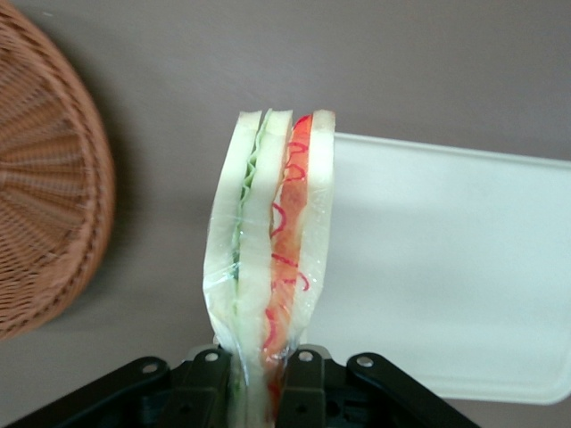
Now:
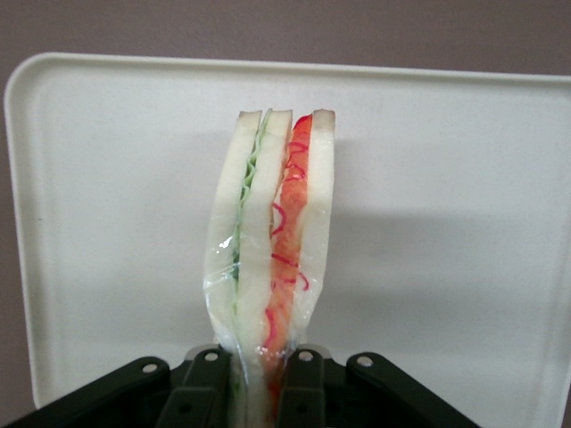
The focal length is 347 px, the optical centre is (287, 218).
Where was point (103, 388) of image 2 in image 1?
on the gripper
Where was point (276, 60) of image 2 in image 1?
[436, 141]
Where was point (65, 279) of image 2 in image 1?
hidden
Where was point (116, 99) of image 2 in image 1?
hidden
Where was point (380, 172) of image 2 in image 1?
[489, 217]
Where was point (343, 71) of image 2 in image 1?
[477, 152]
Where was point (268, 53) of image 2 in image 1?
[431, 136]
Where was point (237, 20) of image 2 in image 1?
[416, 114]
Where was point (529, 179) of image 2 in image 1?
out of view
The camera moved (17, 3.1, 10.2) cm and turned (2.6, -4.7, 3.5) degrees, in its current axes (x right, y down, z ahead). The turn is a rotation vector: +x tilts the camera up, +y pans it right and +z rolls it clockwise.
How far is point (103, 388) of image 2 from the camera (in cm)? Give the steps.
In image 1: it moves with the camera, so can't triangulate
Depth: about 10.0 cm
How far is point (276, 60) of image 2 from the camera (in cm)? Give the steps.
In image 1: (436, 141)
Lens distortion: small
With the camera's turn undone = (436, 141) rotated by (-2.6, 4.7, -3.5) degrees = (465, 145)
Shift in x = 465 - 276 = 189 px
Pixels from centre = 465 - 287 = 178 px
Depth = (focal length * move right - pixels from centre * move ahead) / shift = (347 * 17 - 178 * 10.2) / 189 = (5899 - 1815.6) / 189 = 4083.4 / 189 = 21.6 cm
